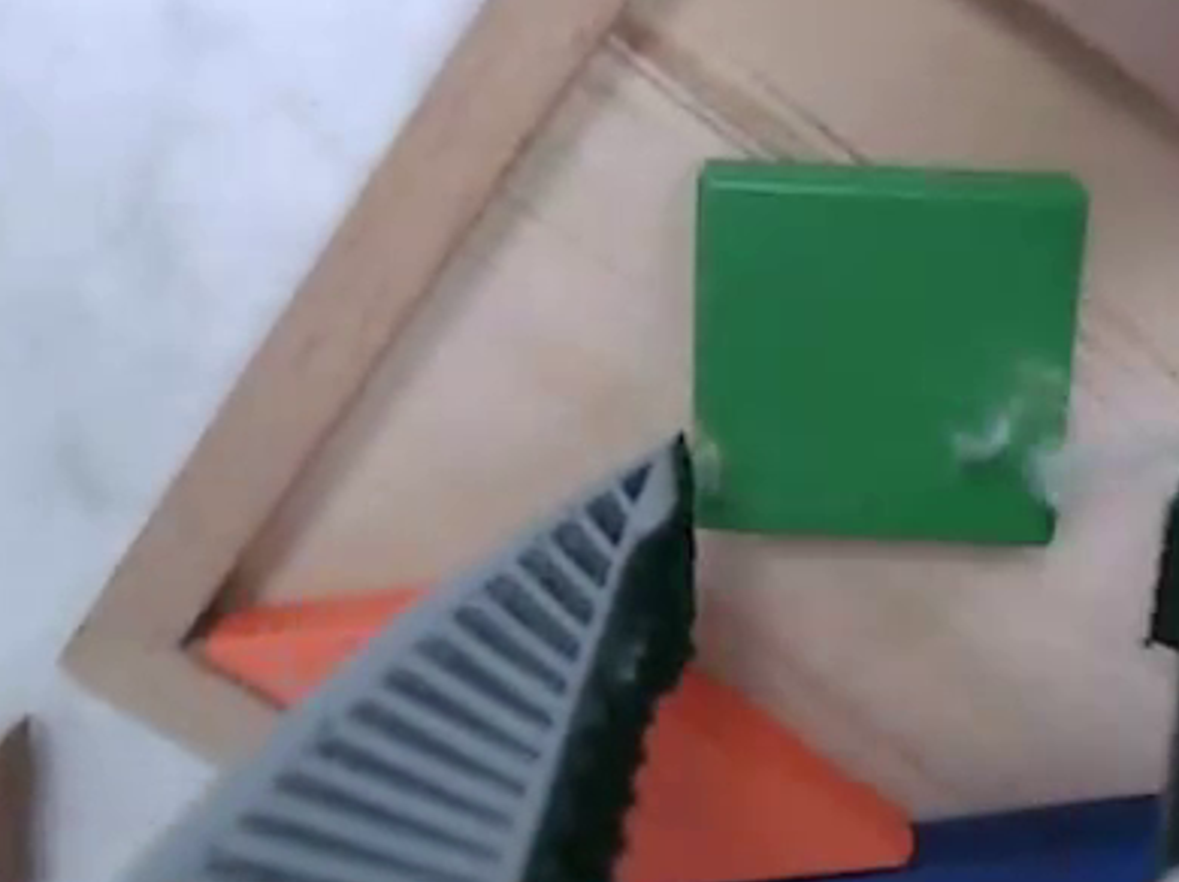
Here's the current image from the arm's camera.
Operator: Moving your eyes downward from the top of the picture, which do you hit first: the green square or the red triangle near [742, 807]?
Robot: The green square.
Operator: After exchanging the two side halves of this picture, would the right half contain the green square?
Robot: No.
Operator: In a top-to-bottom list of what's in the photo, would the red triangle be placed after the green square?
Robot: Yes.
